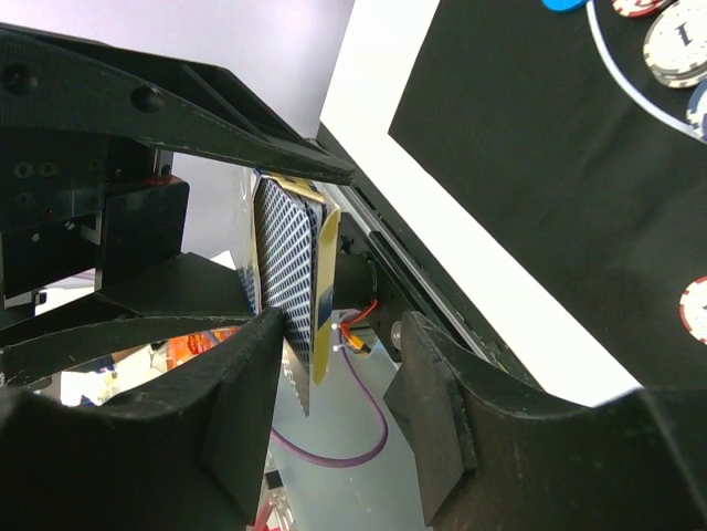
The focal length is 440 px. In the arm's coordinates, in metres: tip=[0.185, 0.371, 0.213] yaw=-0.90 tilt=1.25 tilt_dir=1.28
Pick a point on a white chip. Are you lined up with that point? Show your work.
White chip: pixel (693, 301)
Going straight down, the gripper lands at: (650, 300)
Error right in the picture ≈ 0.023 m
Error up in the picture ≈ 0.001 m
Picture right, in the arm's axes = (cos(yaw), sin(yaw)) = (cos(-0.90), sin(-0.90)) = (0.622, -0.783)
Picture up, in the arm's axes = (-sin(yaw), cos(yaw)) = (0.783, 0.622)
Move = error right × picture right + error up × picture up = 0.023 × (0.622, -0.783) + 0.001 × (0.783, 0.622) = (0.015, -0.017) m
Goal = tip + move = (0.185, 0.371) + (0.015, -0.017) = (0.200, 0.354) m
Distance to move = √(0.015² + (-0.017)²) = 0.023 m
Lined up (within 0.02 m)? 0.023 ≥ 0.02, so no
